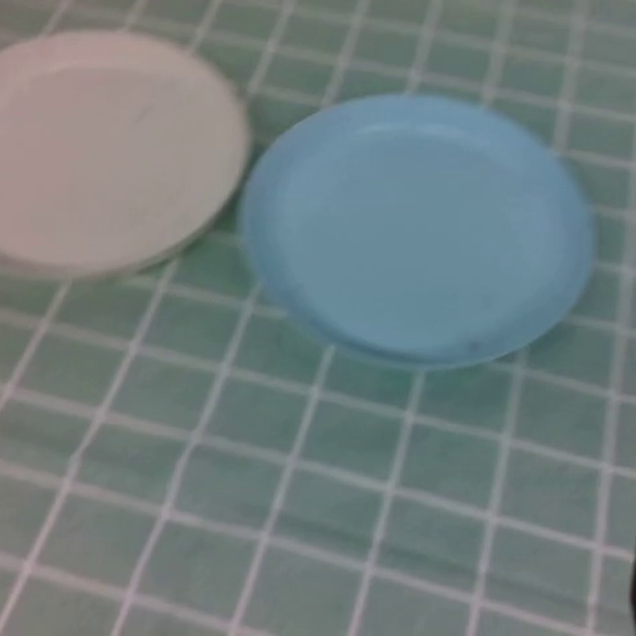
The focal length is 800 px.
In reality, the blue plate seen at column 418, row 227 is 7.9 in wide.
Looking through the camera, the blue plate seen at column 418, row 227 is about 18.0 in away.
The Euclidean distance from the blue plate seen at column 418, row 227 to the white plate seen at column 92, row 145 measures 7.7 in.
